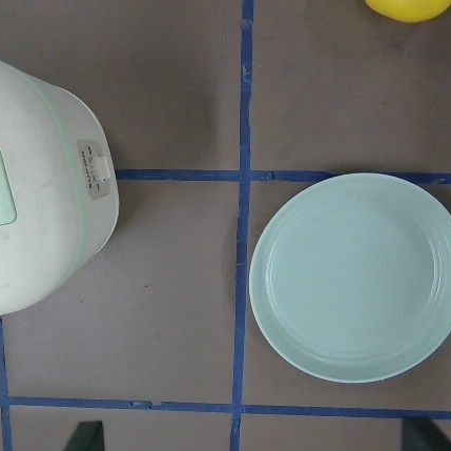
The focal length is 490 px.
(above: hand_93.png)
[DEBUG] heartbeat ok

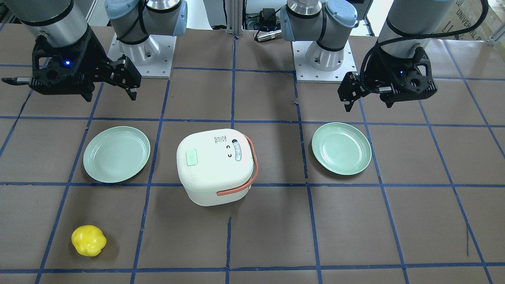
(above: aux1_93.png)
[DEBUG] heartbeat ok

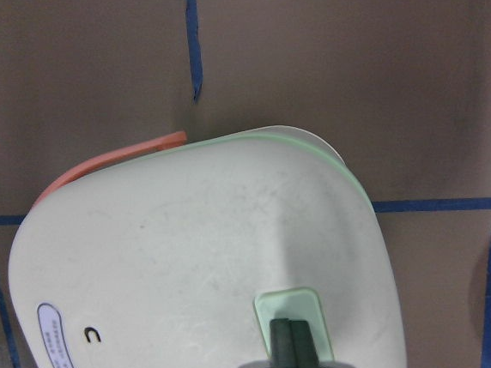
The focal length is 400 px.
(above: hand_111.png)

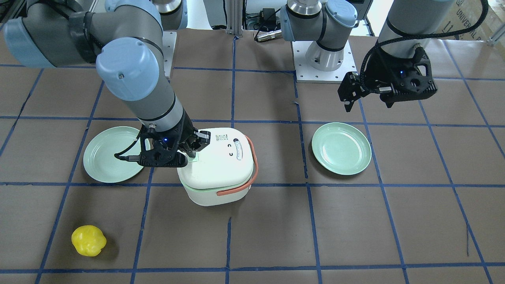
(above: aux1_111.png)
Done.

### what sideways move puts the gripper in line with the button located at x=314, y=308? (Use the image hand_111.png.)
right 0.4 in

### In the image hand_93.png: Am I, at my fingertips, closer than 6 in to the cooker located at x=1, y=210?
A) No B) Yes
A)

